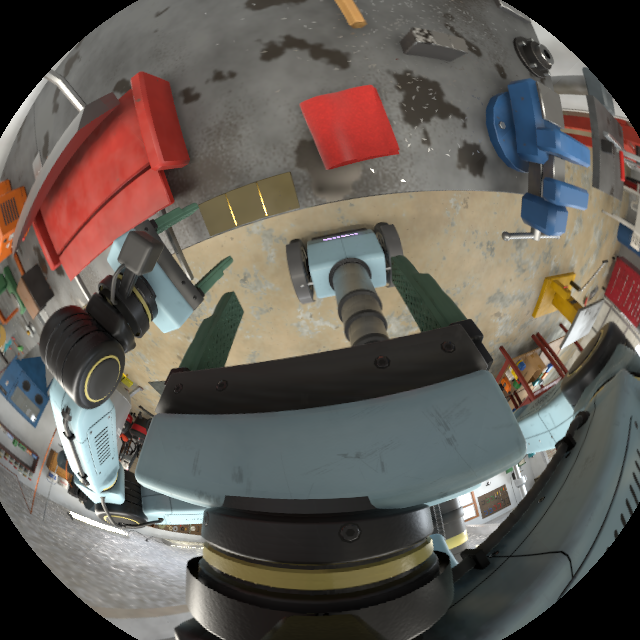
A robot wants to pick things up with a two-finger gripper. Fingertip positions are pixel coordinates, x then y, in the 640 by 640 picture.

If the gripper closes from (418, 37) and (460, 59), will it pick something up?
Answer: No

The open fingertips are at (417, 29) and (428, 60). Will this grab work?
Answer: Yes

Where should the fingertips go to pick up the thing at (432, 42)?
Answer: [[411, 25], [440, 65]]

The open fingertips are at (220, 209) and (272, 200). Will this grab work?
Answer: No

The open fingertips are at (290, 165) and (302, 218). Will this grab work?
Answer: No

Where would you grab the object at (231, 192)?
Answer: [[239, 179], [253, 229]]

